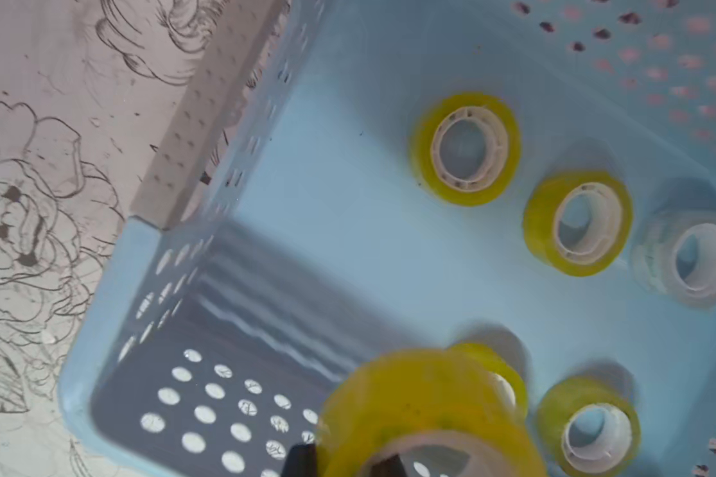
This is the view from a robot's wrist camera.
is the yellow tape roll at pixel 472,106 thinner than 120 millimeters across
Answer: Yes.
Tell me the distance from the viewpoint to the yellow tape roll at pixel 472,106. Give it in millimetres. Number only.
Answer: 195
